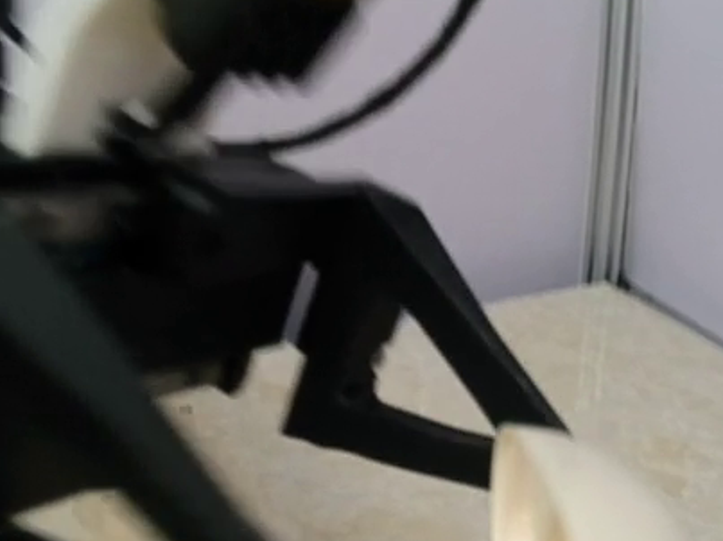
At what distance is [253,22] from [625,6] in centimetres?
84.7

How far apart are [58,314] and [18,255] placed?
1.1 centimetres

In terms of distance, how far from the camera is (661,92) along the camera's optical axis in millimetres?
911

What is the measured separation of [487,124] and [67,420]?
0.831 metres

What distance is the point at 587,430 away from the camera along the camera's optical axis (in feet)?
2.267

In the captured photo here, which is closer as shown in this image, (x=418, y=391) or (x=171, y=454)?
(x=171, y=454)

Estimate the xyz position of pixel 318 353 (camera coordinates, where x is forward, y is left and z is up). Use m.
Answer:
(0.223, 0.011, -0.020)

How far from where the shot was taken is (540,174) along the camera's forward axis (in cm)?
96.5

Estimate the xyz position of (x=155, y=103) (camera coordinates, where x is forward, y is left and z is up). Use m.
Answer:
(0.182, 0.042, 0.034)

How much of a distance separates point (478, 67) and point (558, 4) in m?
0.112

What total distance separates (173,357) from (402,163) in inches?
27.60

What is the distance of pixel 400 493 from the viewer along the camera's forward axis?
618 mm

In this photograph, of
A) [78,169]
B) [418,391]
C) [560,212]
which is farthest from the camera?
[560,212]

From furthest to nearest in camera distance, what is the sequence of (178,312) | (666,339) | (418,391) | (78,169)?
(666,339)
(418,391)
(178,312)
(78,169)

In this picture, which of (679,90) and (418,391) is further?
(679,90)

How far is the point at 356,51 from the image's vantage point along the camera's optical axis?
828mm

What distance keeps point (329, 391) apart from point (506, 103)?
2.422 ft

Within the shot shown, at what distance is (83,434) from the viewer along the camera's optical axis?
11.9 cm

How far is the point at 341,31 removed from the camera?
0.572 ft

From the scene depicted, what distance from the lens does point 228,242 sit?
185mm

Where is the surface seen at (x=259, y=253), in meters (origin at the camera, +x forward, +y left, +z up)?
(0.195, 0.022, 0.004)

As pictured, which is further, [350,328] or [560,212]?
[560,212]

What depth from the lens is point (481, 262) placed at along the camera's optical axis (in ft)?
3.183
